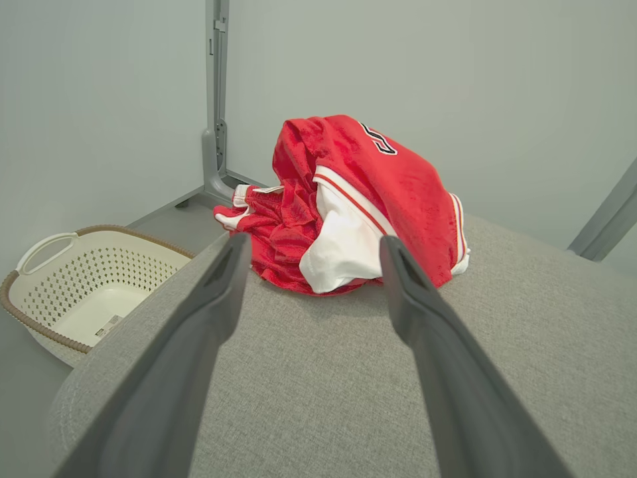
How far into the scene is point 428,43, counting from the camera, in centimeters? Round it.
Estimated at 67cm.
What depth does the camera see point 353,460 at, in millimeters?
Depth: 214mm.
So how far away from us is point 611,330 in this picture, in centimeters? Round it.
Somewhere near 34cm.
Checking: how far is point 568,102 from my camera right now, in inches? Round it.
Estimated at 24in.
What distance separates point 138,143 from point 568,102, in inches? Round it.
About 34in.
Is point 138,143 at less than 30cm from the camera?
Nope.
